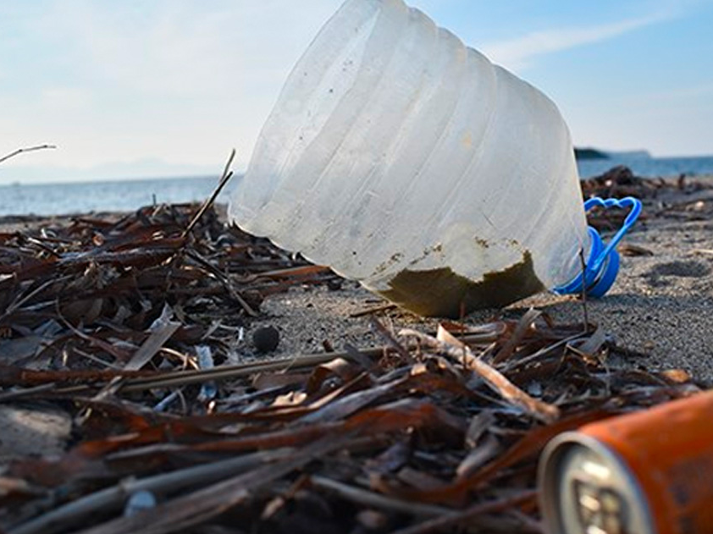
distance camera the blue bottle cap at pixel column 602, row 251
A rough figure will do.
78 centimetres

